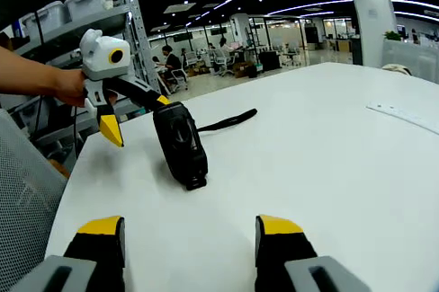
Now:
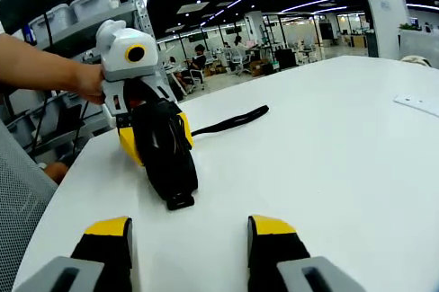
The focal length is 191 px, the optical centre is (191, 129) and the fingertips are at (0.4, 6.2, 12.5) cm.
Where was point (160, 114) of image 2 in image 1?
[179, 116]
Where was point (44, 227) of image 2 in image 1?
[59, 219]
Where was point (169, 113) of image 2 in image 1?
[185, 115]
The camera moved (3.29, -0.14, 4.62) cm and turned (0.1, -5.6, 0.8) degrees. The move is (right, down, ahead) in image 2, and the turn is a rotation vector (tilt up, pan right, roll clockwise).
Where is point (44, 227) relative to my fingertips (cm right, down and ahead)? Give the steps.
Same point in image 1: (59, 219)
Lens distortion: too large to triangulate
Depth by eye ≈ 16.0 cm
Right of the camera ≈ -18.2 cm
Down from the camera ≈ 12.3 cm
Offset = (right, down, depth) - fingertips = (-18.2, 12.3, 16.0) - (0.4, 6.2, 12.5) = (-18.6, 6.1, 3.5) cm
Is that point where the fingertips would close? no
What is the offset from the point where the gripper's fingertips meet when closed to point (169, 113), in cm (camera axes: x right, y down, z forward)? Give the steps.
Same point in image 1: (185, 115)
Lens distortion: small
Without the rotation = (185, 115) rotated by (-0.1, 5.6, -0.8) degrees = (203, 115)
Disparity in x = 203 - 169 = 34 px
Pixels from centre = 203 - 191 = 12 px
Depth = (focal length × move right - pixels from centre × move ahead) / disparity = (191 × 3.29 - 12 × 4.62) / 34 = (628.39 - 55.44) / 34 = 572.95 / 34 = 16.9 cm
Right of the camera = (x - centre x) × depth / focal length = (169 - 191) × 16.9 / 191 = -1.9 cm
Down from the camera = (y - centre y) × depth / focal length = (113 - 129) × 16.9 / 191 = -1.4 cm
Offset = (right, down, depth) - fingertips = (-1.9, -1.4, 16.9) - (0.4, 6.2, 12.5) = (-2.3, -7.6, 4.4) cm
Is that point where the fingertips would close? no
